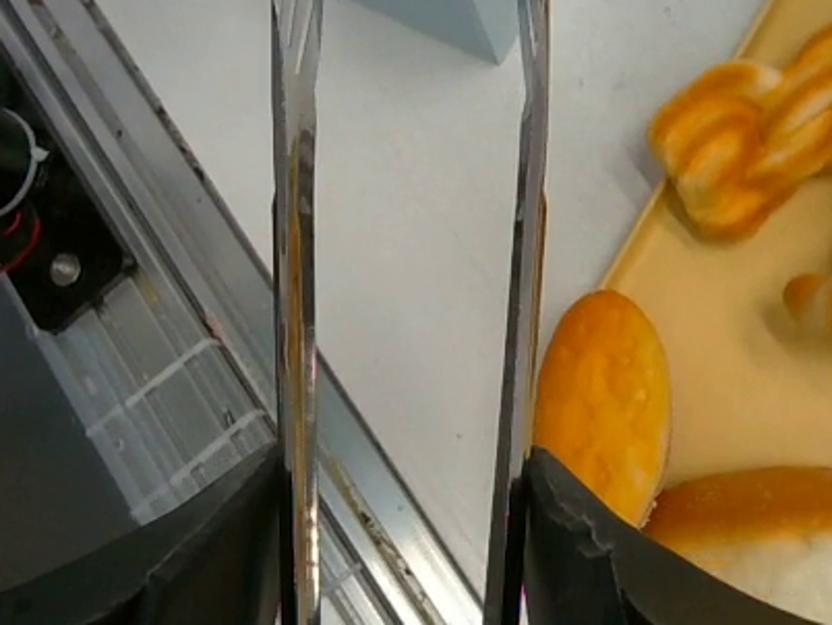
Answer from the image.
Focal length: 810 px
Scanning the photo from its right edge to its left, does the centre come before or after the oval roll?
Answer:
after
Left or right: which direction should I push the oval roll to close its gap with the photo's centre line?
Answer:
left
